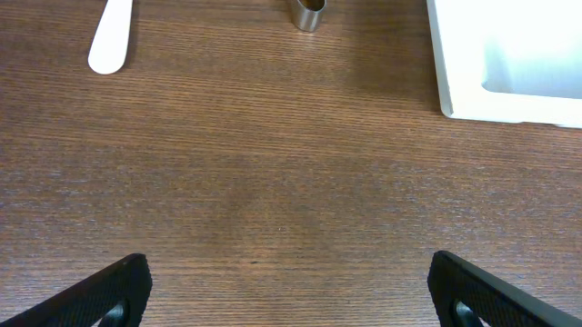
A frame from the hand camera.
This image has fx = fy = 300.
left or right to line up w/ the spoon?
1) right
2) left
2) left
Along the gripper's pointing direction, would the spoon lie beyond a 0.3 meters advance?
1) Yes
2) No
2) No
